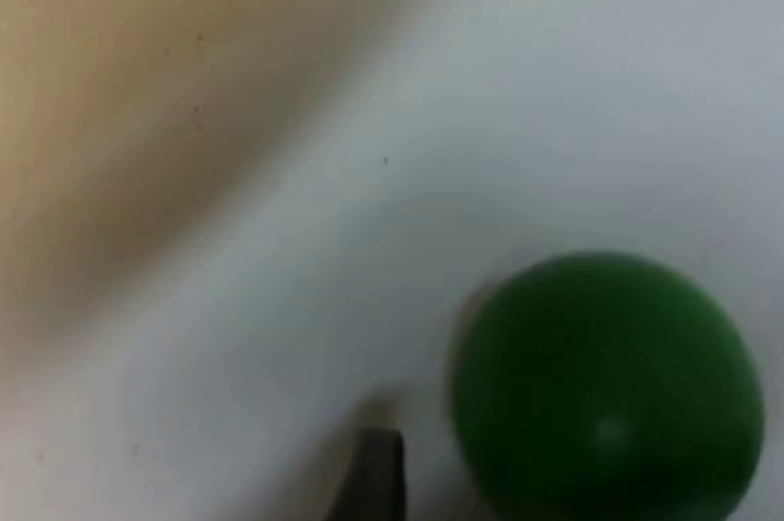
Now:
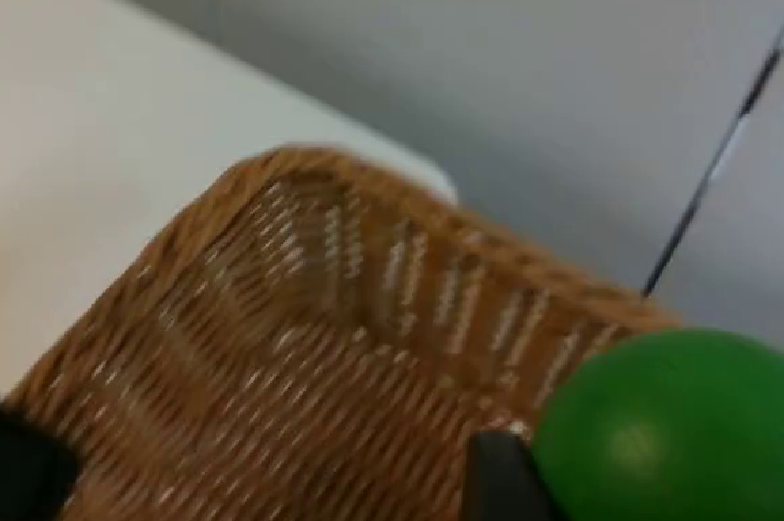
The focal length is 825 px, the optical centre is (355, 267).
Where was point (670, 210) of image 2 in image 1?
out of view
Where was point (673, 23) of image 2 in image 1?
out of view
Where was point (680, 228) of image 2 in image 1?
out of view
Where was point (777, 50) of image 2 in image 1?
out of view
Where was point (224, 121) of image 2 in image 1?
out of view
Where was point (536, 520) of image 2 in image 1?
on the gripper
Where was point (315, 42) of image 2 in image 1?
out of view
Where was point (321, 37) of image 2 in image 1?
out of view
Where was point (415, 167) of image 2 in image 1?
out of view
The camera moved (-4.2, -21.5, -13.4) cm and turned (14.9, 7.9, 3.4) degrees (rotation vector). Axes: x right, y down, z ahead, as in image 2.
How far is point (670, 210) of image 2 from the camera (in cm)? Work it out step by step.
In image 1: out of view, so can't triangulate
Depth ~ 50.9 cm
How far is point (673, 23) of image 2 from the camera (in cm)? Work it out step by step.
In image 1: out of view, so can't triangulate
Depth ~ 43.8 cm
